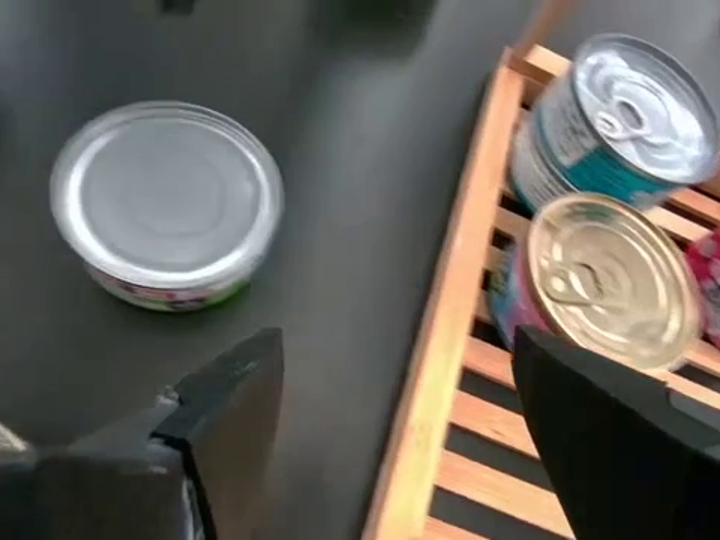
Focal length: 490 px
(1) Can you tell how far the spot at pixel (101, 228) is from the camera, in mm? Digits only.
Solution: 181
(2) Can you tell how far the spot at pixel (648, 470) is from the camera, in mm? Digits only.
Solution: 65
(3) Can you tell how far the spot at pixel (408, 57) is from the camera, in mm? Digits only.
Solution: 320
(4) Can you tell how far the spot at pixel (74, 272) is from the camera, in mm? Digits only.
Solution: 205
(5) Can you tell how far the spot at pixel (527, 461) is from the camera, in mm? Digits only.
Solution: 230
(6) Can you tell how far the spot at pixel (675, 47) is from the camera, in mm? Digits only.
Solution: 418
